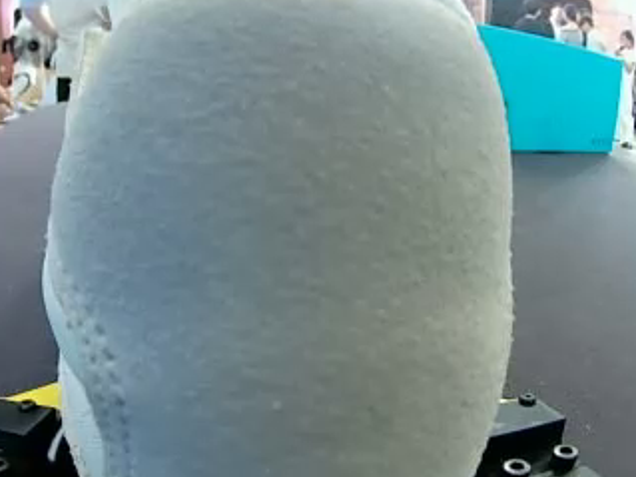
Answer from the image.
measured depth of the spot at pixel (104,394) = 0.044m
camera proximity the spot at pixel (527,264) vs the spot at pixel (8,450) = The spot at pixel (8,450)
measured depth of the spot at pixel (68,64) = 1.353m
the spot at pixel (202,236) camera distance = 0.043m
